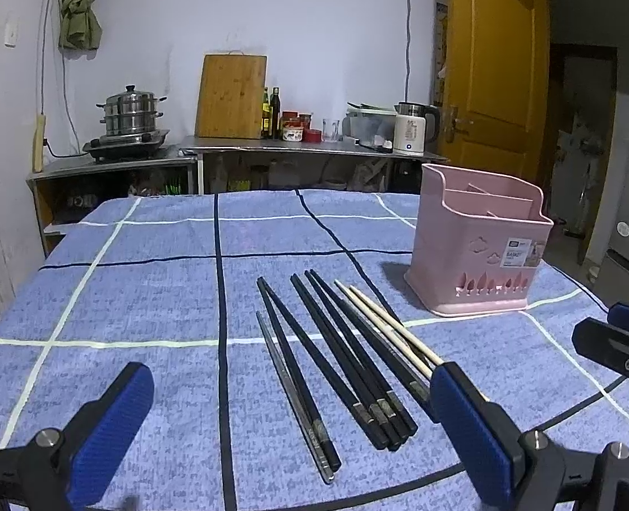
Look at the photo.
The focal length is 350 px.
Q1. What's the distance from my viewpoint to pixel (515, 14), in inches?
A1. 52.9

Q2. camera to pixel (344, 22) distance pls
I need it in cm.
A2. 153.5

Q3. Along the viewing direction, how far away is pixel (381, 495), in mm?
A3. 161

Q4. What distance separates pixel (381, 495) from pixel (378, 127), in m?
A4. 1.645

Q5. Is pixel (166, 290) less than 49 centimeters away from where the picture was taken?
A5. Yes.

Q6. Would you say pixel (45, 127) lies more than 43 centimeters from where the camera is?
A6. Yes.

